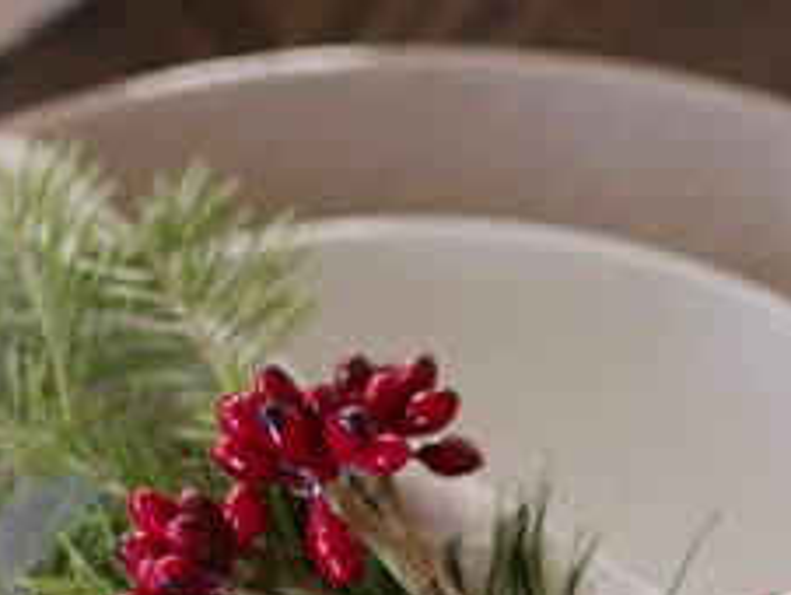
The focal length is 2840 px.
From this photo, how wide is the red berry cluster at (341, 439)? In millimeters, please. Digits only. 31
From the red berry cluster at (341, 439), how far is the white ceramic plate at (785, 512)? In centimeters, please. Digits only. 8.6
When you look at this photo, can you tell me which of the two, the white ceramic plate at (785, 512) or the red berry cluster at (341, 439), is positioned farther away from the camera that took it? white ceramic plate
